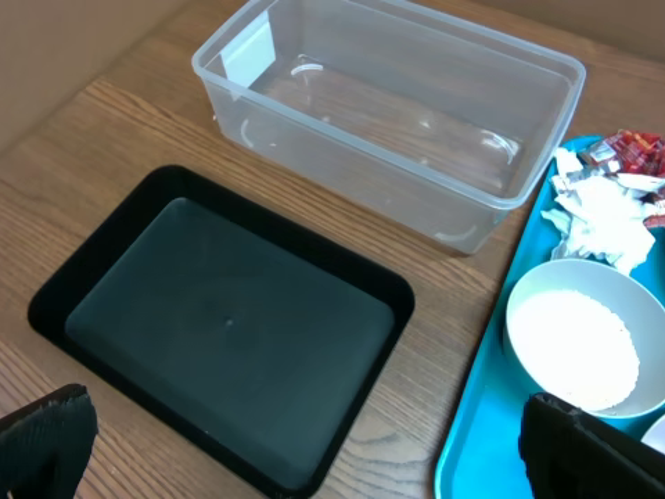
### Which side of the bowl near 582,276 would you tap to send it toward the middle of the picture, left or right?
right

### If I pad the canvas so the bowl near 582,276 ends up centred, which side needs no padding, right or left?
left

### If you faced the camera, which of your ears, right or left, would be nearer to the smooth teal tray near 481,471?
left

